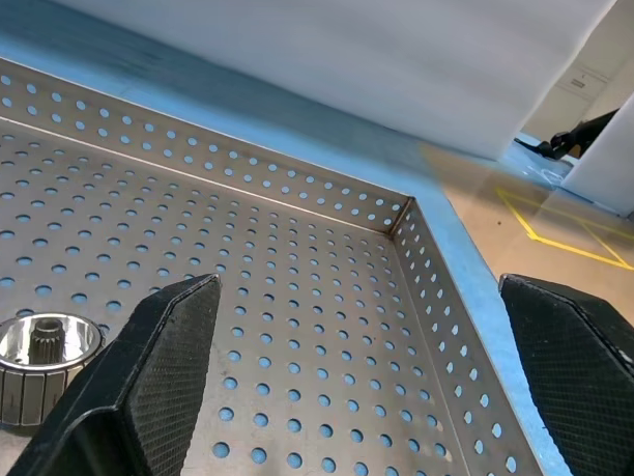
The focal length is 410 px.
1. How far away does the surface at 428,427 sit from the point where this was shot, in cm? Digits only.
20.4
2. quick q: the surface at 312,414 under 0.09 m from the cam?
no
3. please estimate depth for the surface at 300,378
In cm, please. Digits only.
19.9
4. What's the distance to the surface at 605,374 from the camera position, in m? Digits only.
0.066
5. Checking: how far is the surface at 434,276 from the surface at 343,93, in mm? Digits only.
387
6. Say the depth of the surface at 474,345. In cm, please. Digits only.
22.8
